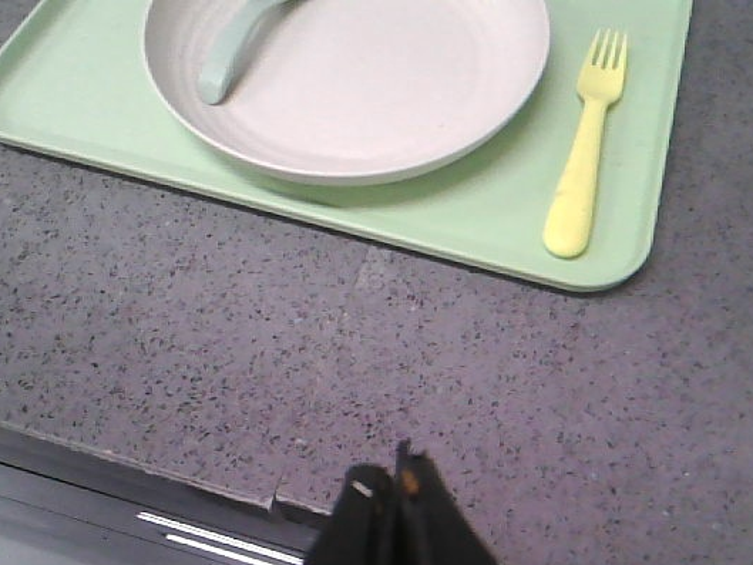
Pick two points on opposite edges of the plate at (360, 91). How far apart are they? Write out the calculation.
Physical size ≈ 19.3 cm
Edges: (158, 92), (531, 92)
Size in the image = 531 - 158 = 373 px
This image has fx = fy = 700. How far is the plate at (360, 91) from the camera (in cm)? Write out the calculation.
Distance = focal length * physical size / size in the image = 700 * 19.3 / 373 = 36.2 cm
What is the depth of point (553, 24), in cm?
42.6
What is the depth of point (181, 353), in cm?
32.5
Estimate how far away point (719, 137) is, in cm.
38.5
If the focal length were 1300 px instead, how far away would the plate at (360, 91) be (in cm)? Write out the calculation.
Distance = focal length * physical size / size in the image = 1300 * 19.3 / 373 = 67.3 cm
